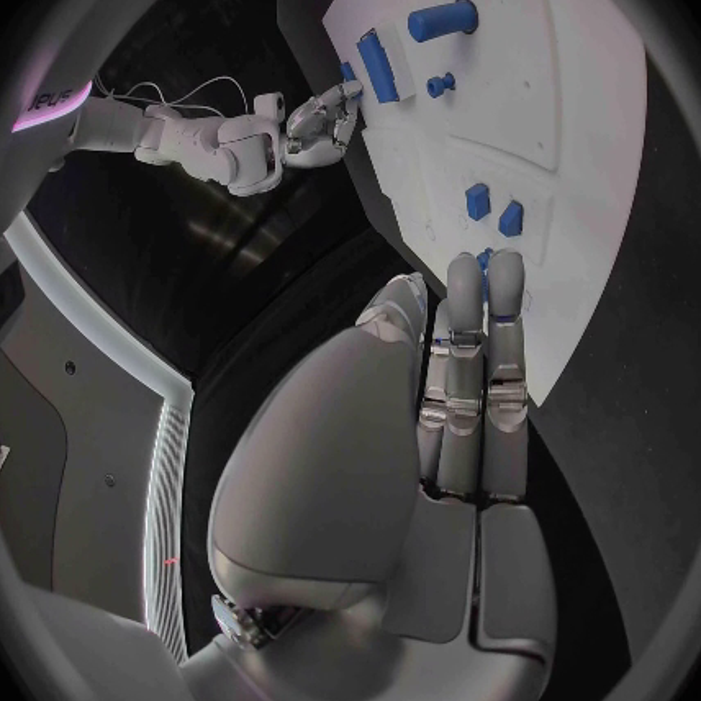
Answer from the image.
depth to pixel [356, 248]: 97.8 cm
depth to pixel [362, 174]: 46.7 cm
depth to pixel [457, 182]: 17.9 cm
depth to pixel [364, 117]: 27.4 cm
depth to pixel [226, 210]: 82.7 cm
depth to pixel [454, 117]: 13.0 cm
